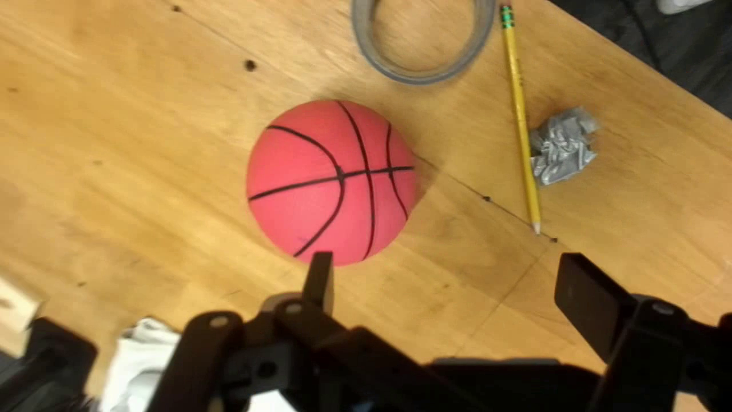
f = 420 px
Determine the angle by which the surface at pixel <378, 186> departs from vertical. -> About 46°
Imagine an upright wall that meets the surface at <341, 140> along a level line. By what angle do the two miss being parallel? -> About 44°
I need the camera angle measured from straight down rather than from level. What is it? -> About 22°
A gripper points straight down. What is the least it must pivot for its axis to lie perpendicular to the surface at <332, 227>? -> About 17°
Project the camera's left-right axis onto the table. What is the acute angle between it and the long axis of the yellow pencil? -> About 75°
